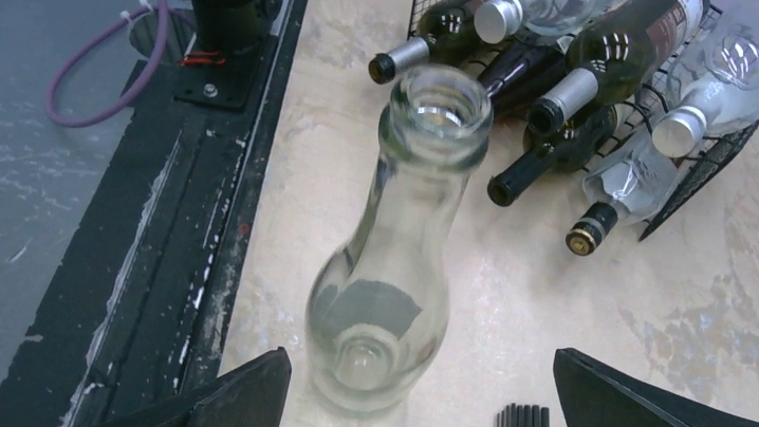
Q1. gripper left or right of the rack at (721, 148)?
A1. left

Q2. Is the gripper positioned right of where the green wine bottle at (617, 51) is?
A2. nope

Q3. Vertically in the frame, which direction is the rack at (721, 148) from the green wine bottle: down or up?
A3. down

